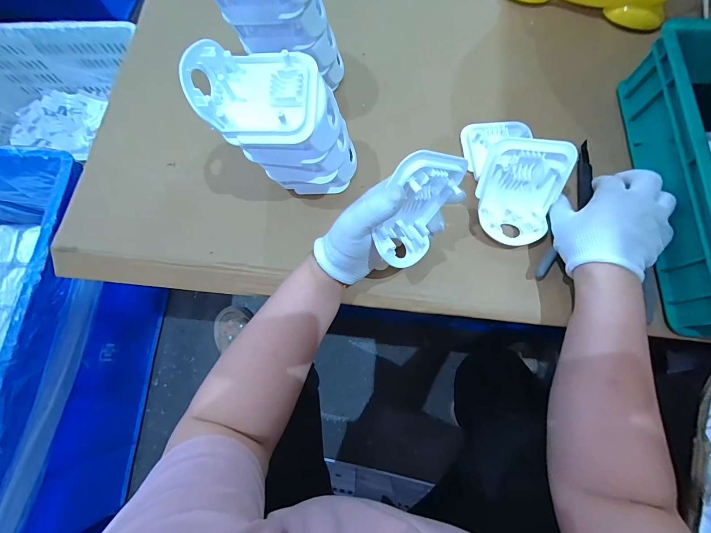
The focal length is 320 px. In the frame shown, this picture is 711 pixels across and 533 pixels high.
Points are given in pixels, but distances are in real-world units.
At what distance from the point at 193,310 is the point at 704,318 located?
3.115ft

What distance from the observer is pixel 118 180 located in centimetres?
43.2

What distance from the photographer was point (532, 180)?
34.3 centimetres

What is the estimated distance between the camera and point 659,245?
0.303 metres

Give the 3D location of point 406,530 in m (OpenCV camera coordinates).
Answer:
(0.038, 0.200, 0.242)

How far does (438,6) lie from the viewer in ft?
1.490

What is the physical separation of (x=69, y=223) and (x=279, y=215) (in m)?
0.244

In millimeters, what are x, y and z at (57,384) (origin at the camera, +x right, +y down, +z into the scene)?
(-511, 203, 549)

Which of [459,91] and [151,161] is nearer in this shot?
[459,91]

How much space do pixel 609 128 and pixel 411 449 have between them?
2.458 ft

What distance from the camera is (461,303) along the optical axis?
0.357m

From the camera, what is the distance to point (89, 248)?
0.388 m

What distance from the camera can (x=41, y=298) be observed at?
0.525 meters

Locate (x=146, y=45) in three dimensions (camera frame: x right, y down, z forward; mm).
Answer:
(-288, -305, 441)

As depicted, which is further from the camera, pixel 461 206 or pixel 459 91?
pixel 459 91

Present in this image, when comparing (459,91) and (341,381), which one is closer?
(459,91)

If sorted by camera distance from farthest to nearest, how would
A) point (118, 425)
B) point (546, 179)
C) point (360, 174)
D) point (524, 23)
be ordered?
point (118, 425)
point (524, 23)
point (360, 174)
point (546, 179)

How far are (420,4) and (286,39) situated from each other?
236 mm

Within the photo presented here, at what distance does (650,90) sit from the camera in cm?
37.1

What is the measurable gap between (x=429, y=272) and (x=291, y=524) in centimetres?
26.2

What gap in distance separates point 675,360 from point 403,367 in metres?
0.561

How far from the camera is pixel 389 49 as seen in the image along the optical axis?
44.7cm

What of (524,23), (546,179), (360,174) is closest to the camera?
(546,179)
